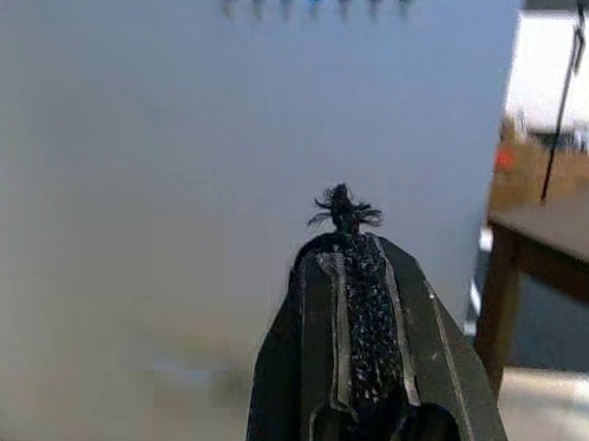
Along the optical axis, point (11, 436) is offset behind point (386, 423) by eighty-eight centimetres.
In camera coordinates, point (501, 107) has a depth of sixty-nine centimetres.
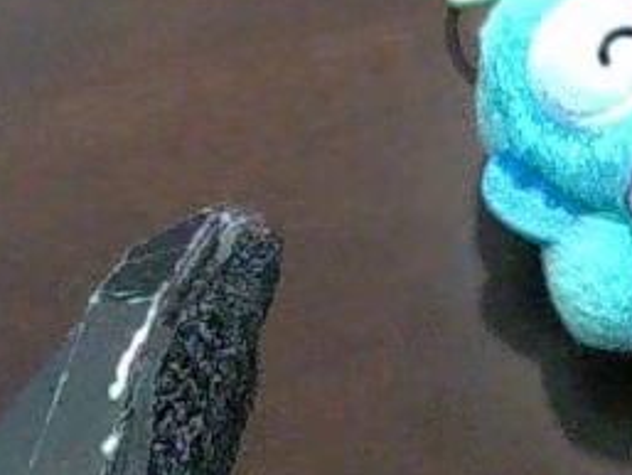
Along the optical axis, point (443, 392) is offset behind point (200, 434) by eight centimetres.
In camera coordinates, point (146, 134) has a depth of twenty-two centimetres.
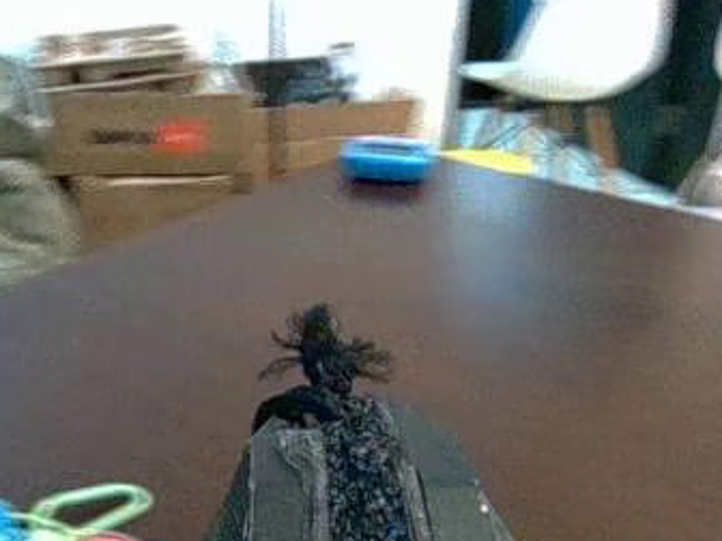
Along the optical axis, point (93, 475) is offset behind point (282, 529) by twenty-four centimetres.
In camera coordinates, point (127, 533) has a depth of twenty-nine centimetres.
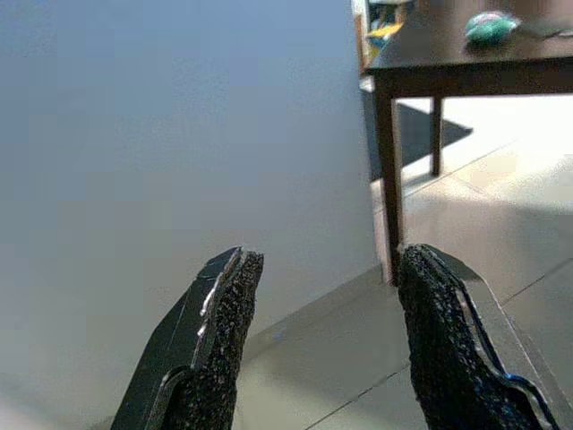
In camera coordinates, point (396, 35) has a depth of eighty-three centimetres.
